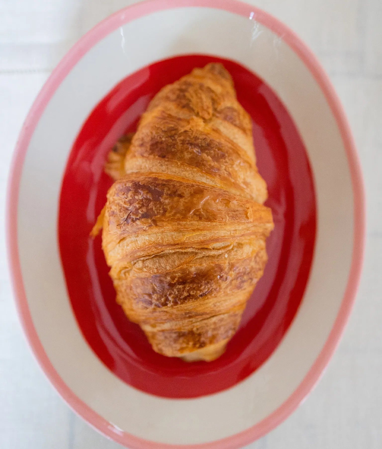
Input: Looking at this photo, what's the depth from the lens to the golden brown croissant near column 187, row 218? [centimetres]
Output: Approximately 18.4 cm.
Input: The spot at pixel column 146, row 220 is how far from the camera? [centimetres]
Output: Approximately 18.6 cm.
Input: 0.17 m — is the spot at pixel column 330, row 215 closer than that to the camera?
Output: No.
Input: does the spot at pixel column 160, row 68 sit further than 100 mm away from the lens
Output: Yes.
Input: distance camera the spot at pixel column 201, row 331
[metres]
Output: Approximately 0.205 m.
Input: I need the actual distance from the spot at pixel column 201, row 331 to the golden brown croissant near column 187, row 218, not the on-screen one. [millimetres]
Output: Approximately 63 mm.
